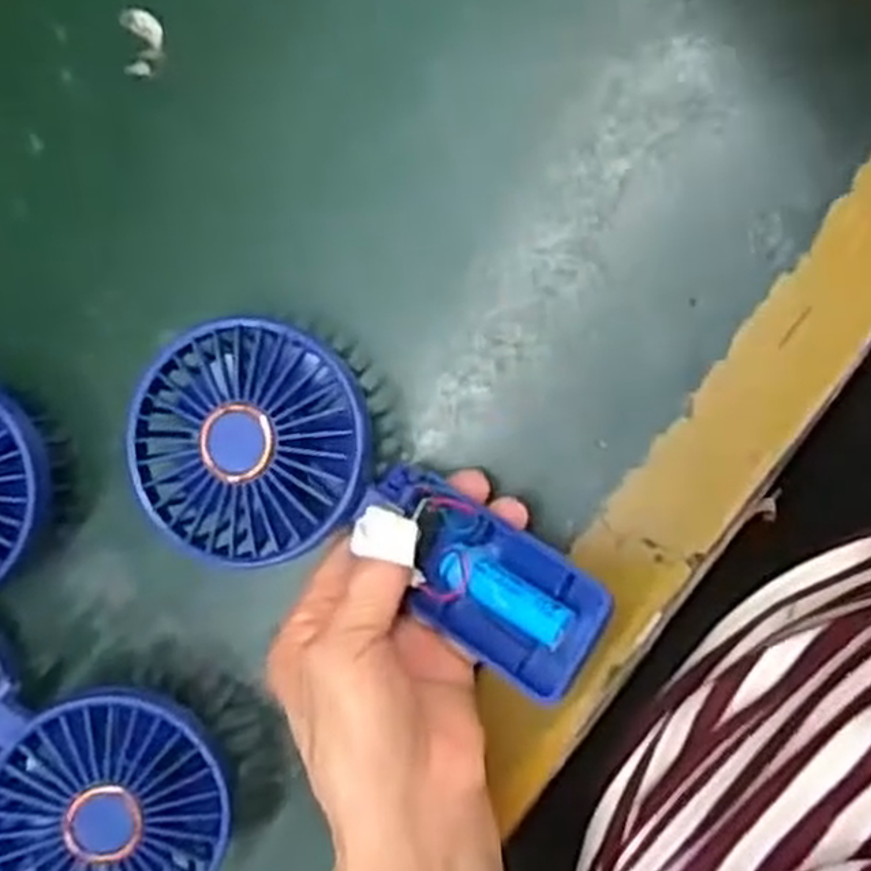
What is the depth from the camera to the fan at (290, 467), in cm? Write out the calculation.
Edge pixels: (139, 387), (609, 620)
Physical size parallel to the image plane ≈ 18.3 cm
Apparent size = sqrt((609 - 139)^2 + (620 - 387)^2) = 525 px
Focal length ≈ 1060 px
Distance = focal length * physical size / apparent size = 1060 * 18.3 / 525 = 36.9 cm
